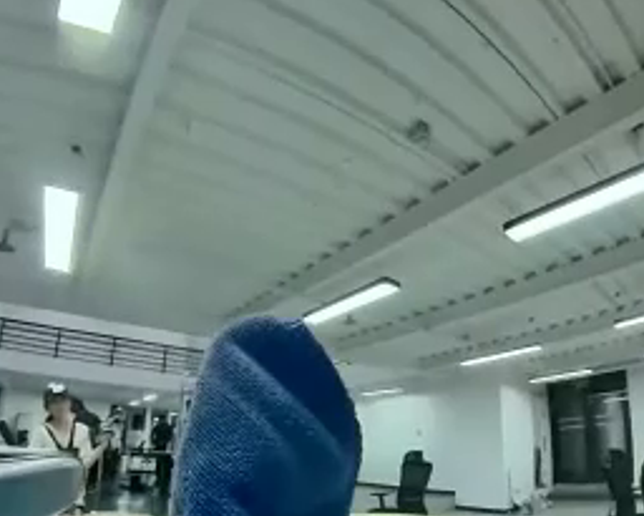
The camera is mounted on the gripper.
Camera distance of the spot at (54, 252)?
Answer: 221.2 centimetres from the camera.
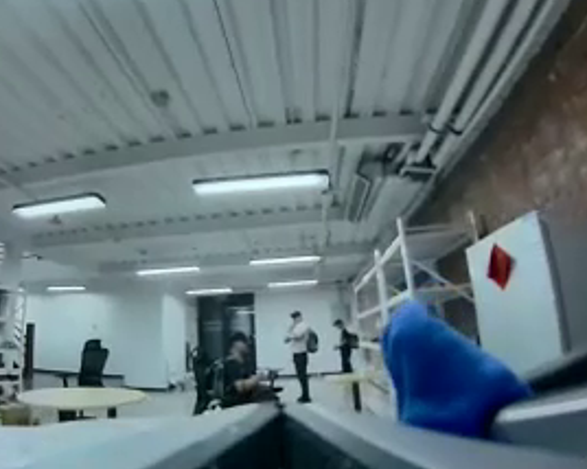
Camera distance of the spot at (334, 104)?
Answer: 223.3 centimetres from the camera.
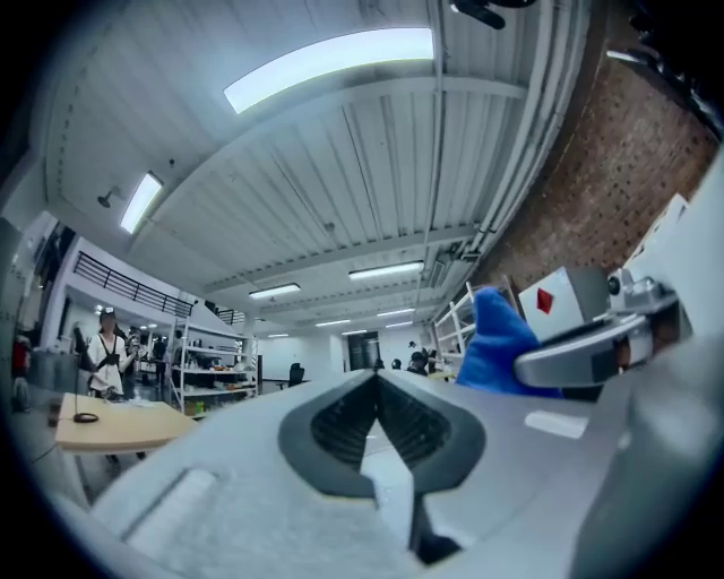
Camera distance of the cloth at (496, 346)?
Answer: 11.9 centimetres from the camera.
